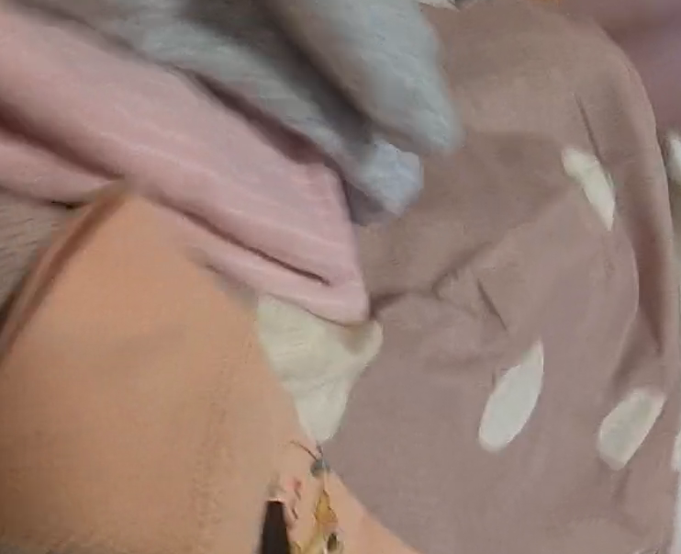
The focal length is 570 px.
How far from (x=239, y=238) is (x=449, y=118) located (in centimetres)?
7.5

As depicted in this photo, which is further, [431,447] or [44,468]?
[431,447]

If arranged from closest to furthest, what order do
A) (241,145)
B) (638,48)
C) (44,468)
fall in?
(44,468) → (241,145) → (638,48)

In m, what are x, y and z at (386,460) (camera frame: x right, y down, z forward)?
(0.019, 0.068, 0.205)

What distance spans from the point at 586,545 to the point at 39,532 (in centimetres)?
48.2

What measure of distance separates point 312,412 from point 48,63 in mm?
124

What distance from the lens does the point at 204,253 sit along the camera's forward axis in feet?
0.460

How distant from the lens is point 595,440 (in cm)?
40.4

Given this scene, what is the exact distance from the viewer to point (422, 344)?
0.822ft

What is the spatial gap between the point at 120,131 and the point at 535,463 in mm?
341

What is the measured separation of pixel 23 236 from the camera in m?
0.099

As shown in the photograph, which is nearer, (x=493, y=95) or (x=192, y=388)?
(x=192, y=388)

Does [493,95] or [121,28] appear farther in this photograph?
[493,95]

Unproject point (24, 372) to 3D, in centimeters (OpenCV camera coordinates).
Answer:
(-5.2, 1.5, 8.2)

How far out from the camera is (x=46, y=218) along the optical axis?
10.4 cm

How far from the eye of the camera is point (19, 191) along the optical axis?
100 mm

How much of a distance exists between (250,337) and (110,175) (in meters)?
0.049

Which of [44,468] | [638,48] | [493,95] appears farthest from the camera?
[638,48]

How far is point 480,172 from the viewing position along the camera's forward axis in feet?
1.080

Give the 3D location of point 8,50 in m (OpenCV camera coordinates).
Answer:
(-0.056, -0.043, 0.082)

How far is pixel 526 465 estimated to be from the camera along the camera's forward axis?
344 millimetres

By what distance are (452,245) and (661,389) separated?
0.262 m

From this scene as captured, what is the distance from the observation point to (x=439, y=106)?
16.3cm
